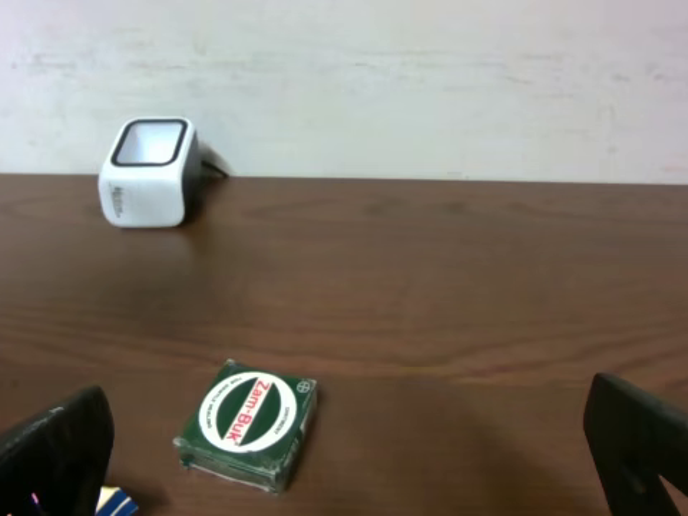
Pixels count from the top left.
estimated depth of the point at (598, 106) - 54 cm.
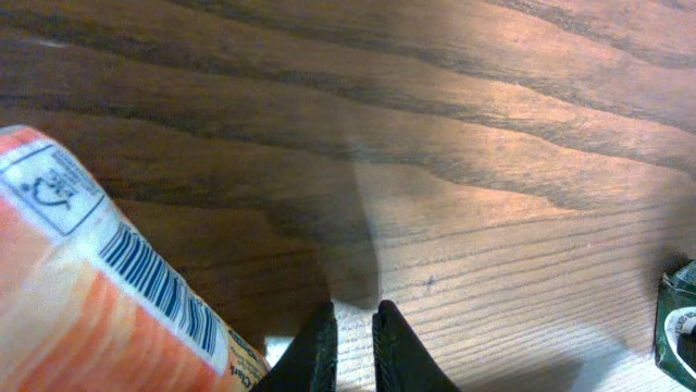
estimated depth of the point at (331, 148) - 8 cm.
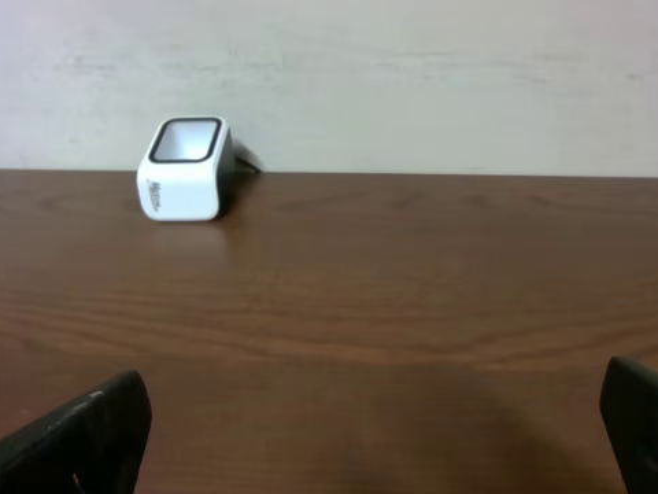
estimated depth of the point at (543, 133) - 54 cm.
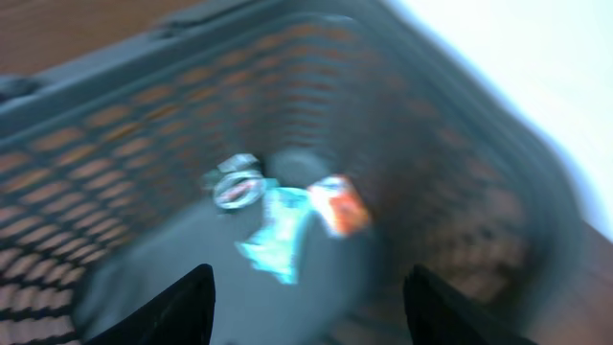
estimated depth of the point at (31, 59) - 36 cm.
